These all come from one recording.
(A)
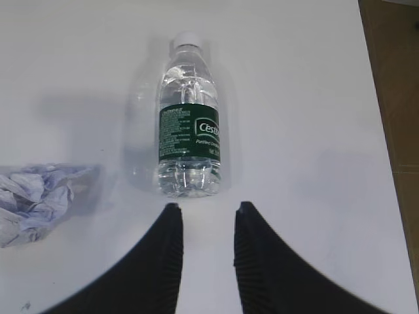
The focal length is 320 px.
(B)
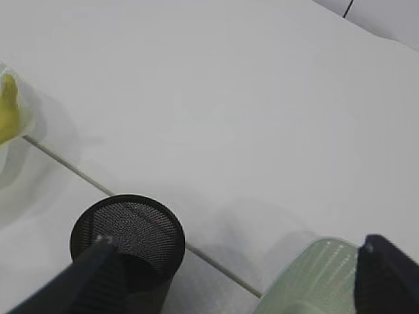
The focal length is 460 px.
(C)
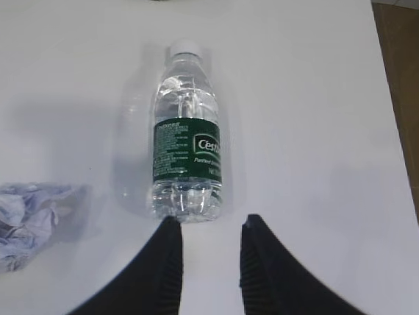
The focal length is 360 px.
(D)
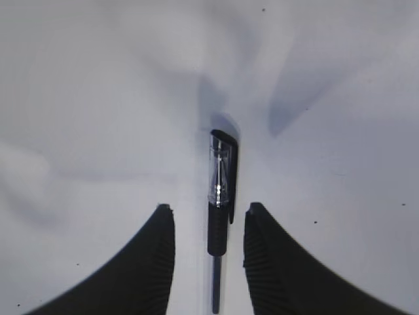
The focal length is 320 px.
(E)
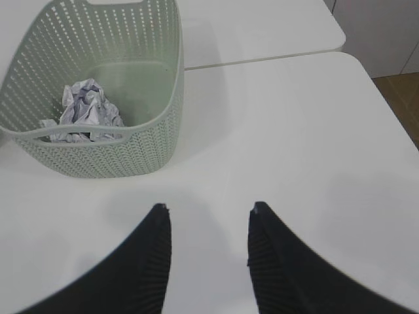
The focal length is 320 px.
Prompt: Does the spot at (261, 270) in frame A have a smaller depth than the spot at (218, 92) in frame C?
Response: Yes.

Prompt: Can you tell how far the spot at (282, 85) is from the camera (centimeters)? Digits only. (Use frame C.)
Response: 40.7

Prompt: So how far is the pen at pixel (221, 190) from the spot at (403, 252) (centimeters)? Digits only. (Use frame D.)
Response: 10.1

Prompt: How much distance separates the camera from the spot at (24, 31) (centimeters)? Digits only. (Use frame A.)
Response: 35.8

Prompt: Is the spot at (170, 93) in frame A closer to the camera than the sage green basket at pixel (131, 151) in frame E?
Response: No.

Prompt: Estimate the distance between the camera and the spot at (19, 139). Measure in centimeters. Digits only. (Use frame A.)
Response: 32.1

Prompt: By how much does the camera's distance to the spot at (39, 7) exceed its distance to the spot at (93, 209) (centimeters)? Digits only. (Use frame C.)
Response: 5.5

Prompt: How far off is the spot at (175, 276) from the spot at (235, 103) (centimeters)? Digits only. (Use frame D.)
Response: 11.1

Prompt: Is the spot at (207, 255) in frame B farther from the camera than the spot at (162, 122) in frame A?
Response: Yes.

